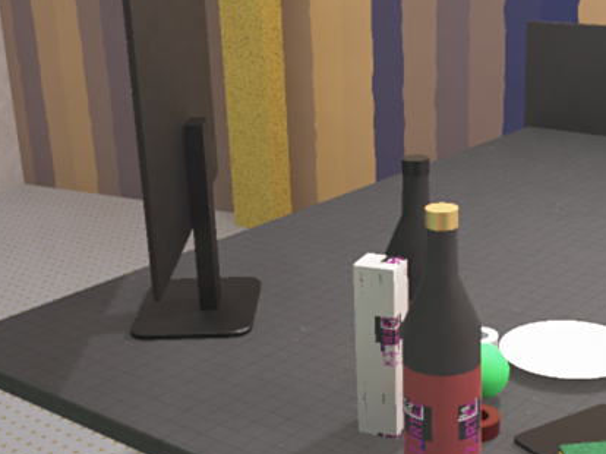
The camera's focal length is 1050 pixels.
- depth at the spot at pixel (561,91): 8.4 feet
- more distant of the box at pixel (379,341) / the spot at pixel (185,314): the spot at pixel (185,314)
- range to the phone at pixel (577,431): 3.7 feet
